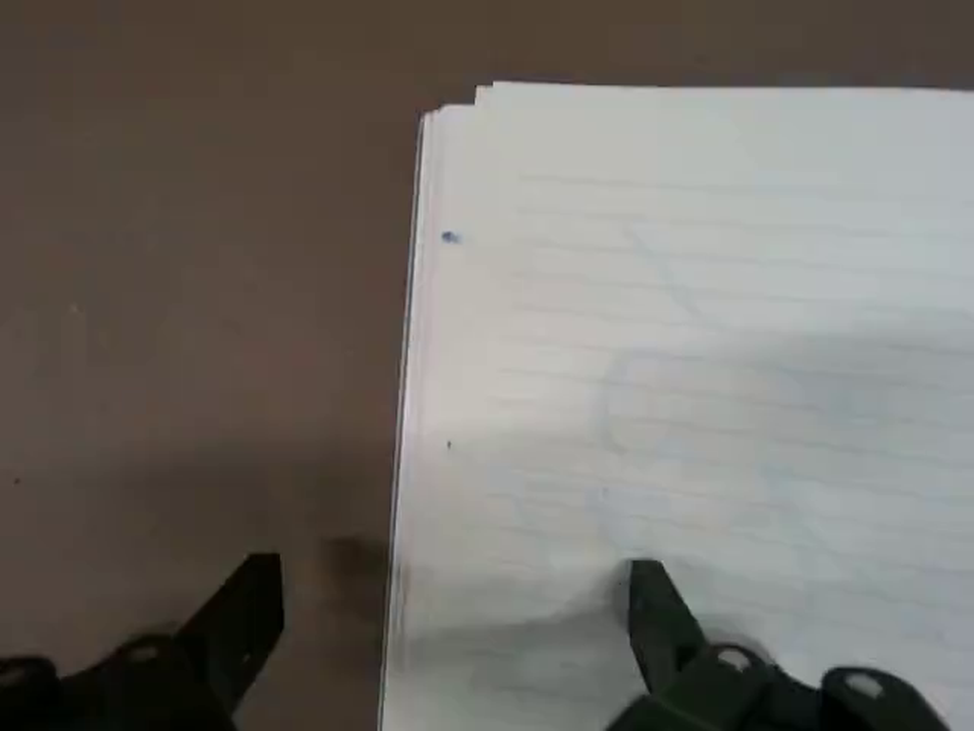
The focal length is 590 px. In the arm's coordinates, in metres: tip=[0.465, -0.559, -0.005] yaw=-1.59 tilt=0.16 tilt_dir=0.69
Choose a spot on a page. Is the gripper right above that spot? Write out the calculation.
Page: pixel (700, 351)
Going straight down, the gripper lands at: (458, 565)
Gap right in the image ≈ 0.060 m
Gap up in the image ≈ 0.056 m
Image right, in the arm's axes = (cos(yaw), sin(yaw)) = (cos(-1.59), sin(-1.59)) = (-0.019, -1.000)
Image up, in the arm's axes = (-sin(yaw), cos(yaw)) = (1.000, -0.019)
Move = gap right × image right + gap up × image up = 0.060 × (-0.019, -1.000) + 0.056 × (1.000, -0.019) = (0.055, -0.061) m
Goal = tip + move = (0.465, -0.559) + (0.055, -0.061) = (0.520, -0.620) m
Distance to move = √(0.055² + (-0.061)²) = 0.082 m
Lined up (within 0.02 m)? 0.082 ≥ 0.02, so no
